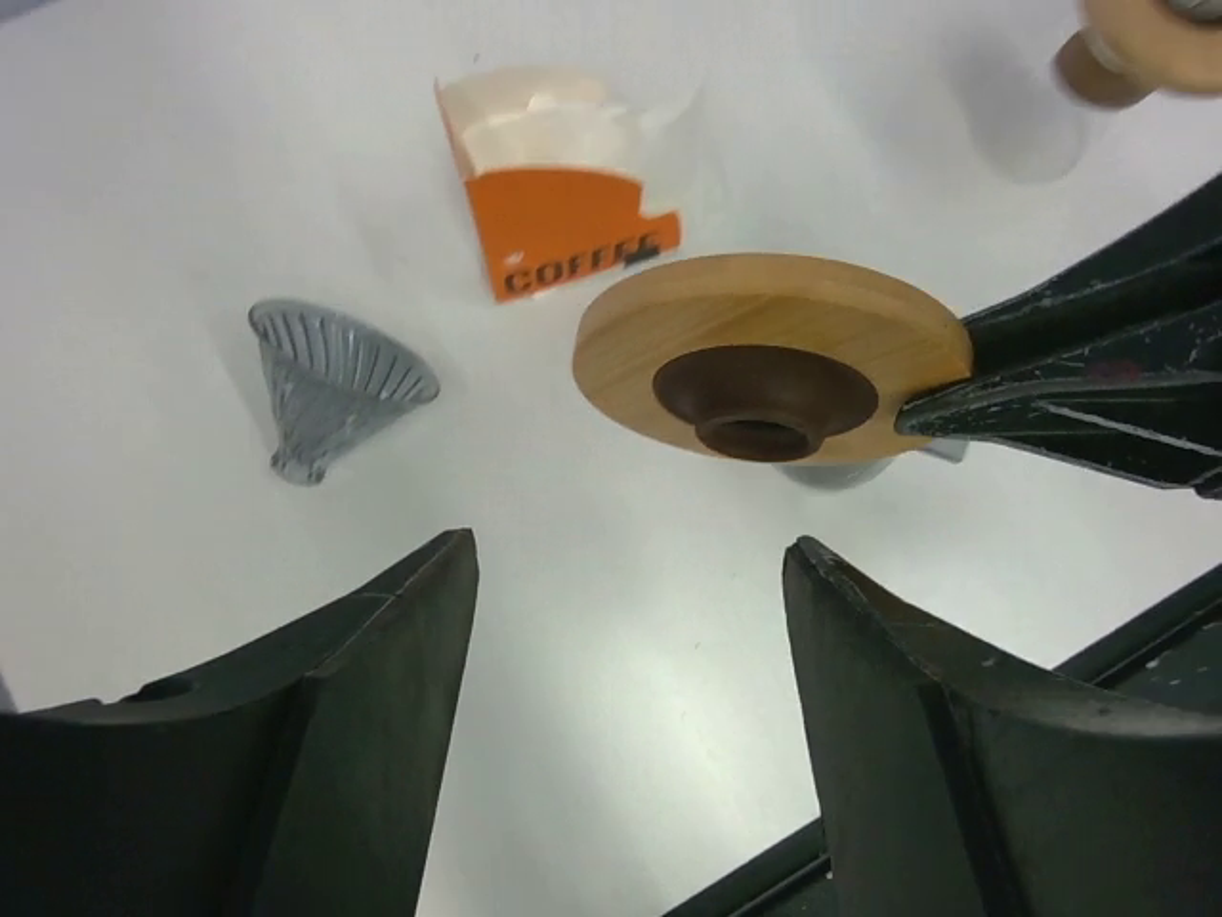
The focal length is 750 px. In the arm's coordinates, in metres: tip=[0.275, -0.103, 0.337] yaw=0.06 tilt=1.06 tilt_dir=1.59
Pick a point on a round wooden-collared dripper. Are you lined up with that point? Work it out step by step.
Round wooden-collared dripper: at (757, 358)
Where the gripper would land if lowered vertically: (602, 586)
Gap right in the picture ~ 0.037 m
Gap up in the picture ~ 0.056 m
Picture right, in the arm's axes = (cos(yaw), sin(yaw)) = (cos(0.06), sin(0.06)) = (0.998, 0.060)
Picture up, in the arm's axes = (-sin(yaw), cos(yaw)) = (-0.060, 0.998)
Move = gap right * picture right + gap up * picture up = 0.037 * (0.998, 0.060) + 0.056 * (-0.060, 0.998) = (0.034, 0.058) m
New position = tip + move = (0.275, -0.103) + (0.034, 0.058) = (0.309, -0.045) m
Length of the move = sqrt(0.034**2 + 0.058**2) = 0.067 m
Lined up (within 0.02 m)? 0.067 >= 0.02, so no
